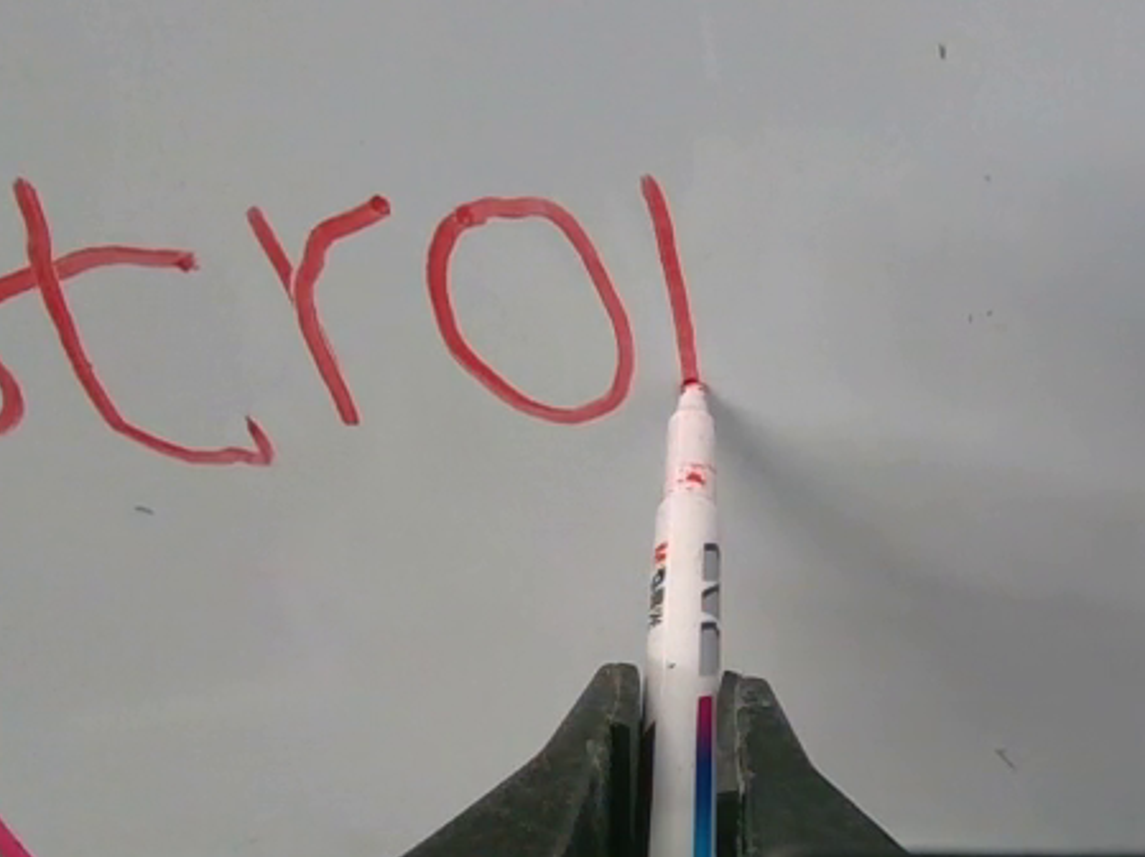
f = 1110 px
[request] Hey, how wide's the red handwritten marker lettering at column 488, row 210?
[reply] Something like 1.1 inches.
